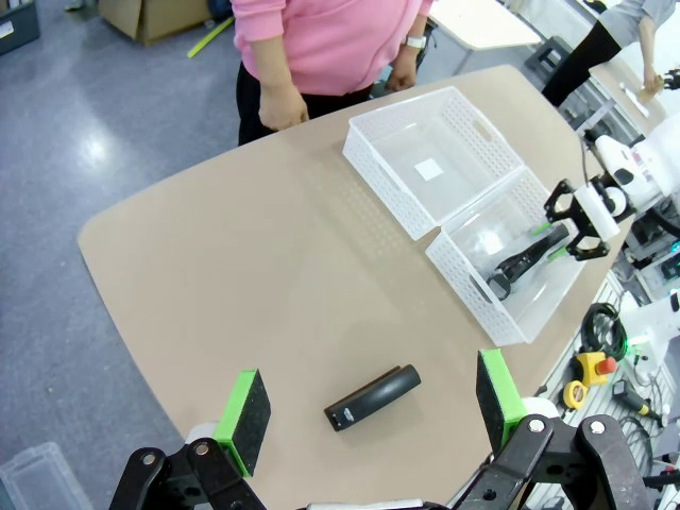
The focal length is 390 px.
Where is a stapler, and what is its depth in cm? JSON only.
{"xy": [372, 396], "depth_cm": 43.7}
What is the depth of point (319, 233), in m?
0.553
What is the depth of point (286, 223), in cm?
54.3
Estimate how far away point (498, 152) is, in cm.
68.9
